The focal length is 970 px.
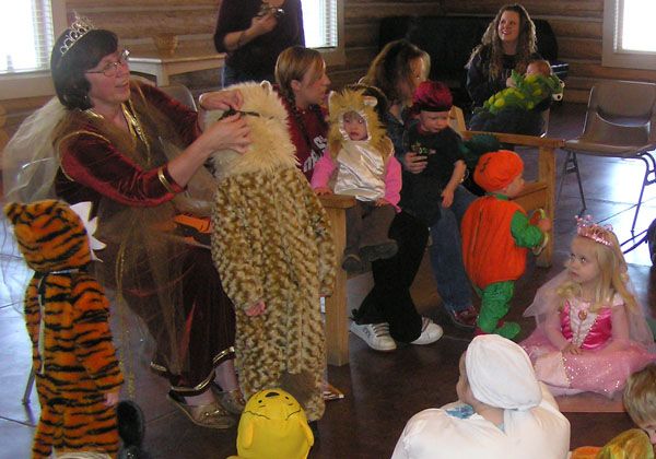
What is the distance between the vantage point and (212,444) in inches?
134

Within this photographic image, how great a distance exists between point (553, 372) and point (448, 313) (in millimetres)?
860

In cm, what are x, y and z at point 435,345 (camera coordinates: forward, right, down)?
(425, 47, 51)

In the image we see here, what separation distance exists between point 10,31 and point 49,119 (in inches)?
183

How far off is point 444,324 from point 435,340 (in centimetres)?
25

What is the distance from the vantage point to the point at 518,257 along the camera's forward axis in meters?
4.17

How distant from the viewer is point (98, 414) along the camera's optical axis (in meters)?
3.04

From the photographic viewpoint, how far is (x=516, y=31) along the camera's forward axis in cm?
613

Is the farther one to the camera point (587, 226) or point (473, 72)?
point (473, 72)

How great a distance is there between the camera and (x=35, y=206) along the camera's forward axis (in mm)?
2932

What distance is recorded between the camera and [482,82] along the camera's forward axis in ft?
20.1

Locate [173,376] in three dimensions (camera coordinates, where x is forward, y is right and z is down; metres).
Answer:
(3.50, -0.56, 0.53)

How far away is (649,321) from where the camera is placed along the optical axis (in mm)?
4270

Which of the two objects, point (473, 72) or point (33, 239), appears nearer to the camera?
point (33, 239)

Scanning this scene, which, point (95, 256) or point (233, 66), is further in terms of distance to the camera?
point (233, 66)

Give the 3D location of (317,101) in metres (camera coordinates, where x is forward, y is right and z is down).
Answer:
(4.09, -0.04, -0.54)

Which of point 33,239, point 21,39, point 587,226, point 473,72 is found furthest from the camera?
point 21,39

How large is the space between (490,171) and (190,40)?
5.78 metres

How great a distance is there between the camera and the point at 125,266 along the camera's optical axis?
3.31 metres

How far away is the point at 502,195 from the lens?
4277 millimetres

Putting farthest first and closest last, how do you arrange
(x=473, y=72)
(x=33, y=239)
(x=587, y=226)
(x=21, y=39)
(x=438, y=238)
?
(x=21, y=39)
(x=473, y=72)
(x=438, y=238)
(x=587, y=226)
(x=33, y=239)

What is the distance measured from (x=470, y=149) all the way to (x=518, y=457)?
2.68 m

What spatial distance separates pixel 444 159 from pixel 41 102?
14.9 feet
